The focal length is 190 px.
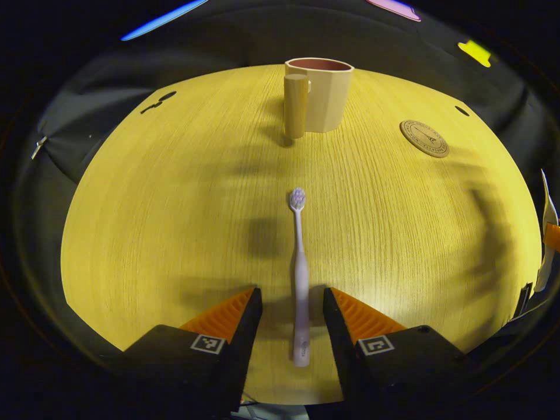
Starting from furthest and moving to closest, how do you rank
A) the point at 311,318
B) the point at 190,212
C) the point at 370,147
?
1. the point at 370,147
2. the point at 190,212
3. the point at 311,318

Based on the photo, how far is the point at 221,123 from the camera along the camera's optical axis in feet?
0.78

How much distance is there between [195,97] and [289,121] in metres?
0.29

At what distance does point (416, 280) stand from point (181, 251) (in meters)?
0.22

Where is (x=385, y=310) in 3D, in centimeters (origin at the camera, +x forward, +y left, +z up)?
(12.0, -8.8, -9.7)

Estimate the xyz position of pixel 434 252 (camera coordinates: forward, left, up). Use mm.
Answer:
(137, -156, -49)

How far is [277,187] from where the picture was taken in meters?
0.18

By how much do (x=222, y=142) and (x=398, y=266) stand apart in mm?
251

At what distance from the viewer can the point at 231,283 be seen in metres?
0.14

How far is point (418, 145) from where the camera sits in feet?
0.66

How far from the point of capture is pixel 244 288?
0.455 feet

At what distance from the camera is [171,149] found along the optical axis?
222 mm

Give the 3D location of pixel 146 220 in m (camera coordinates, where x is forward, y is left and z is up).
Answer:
(0.174, 0.152, -0.012)

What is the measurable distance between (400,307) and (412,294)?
0.02 m

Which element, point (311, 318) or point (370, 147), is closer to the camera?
point (311, 318)

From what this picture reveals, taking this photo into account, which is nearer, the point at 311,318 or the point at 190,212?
the point at 311,318

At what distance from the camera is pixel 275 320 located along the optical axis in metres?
0.12

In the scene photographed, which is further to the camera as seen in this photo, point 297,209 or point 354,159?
point 354,159

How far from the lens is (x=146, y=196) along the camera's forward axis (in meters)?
0.19

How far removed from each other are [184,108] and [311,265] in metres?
0.37

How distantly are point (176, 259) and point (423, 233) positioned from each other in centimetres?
24.5

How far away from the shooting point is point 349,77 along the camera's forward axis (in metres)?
0.14

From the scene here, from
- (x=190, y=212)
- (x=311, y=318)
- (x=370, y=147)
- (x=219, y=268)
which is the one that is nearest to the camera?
(x=311, y=318)
